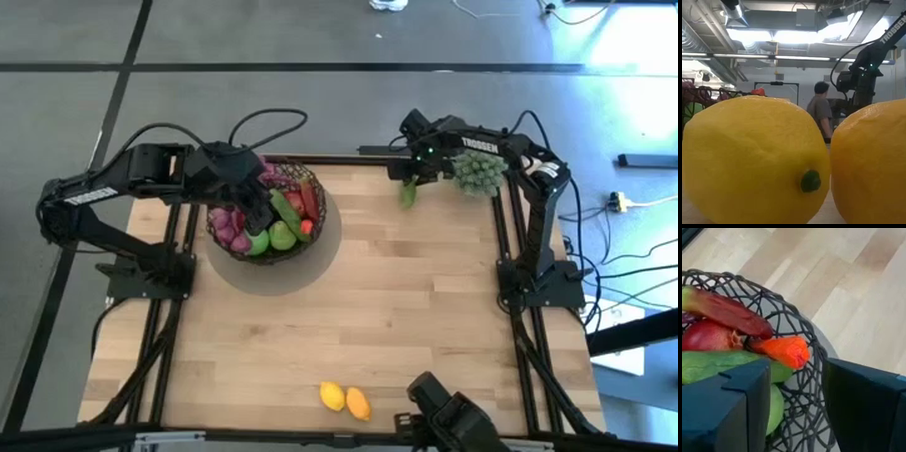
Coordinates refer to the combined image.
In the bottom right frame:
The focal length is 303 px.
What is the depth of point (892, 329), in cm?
46.3
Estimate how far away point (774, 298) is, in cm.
35.7
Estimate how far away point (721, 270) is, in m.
0.49
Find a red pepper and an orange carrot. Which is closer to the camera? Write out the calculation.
Red pepper: at (723, 309), depth ≈ 36.9 cm
Orange carrot: at (784, 351), depth ≈ 33.2 cm
Depths: 33.2 < 36.9
Closer to the camera: orange carrot
